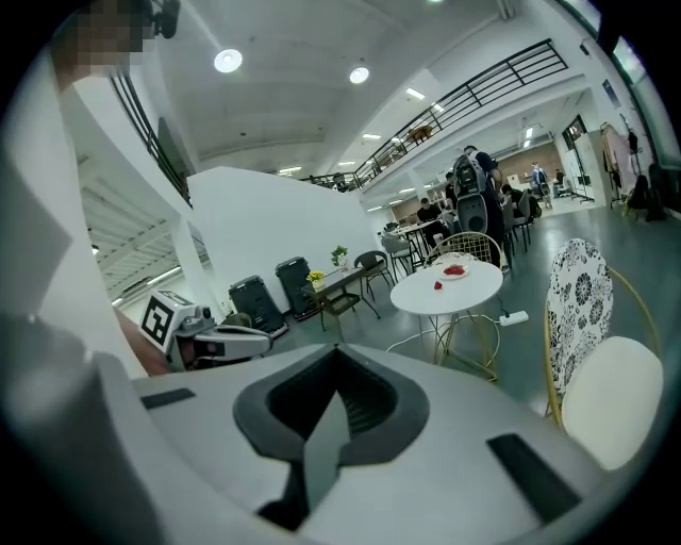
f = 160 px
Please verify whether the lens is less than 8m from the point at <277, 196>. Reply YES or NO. YES
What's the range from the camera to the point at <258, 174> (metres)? 3.18m
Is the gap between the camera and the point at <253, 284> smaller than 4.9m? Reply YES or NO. YES
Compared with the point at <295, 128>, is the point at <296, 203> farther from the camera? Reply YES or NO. NO
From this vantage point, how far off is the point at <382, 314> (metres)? 2.02m
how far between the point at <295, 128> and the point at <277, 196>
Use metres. 3.55m
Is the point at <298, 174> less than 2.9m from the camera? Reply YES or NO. NO
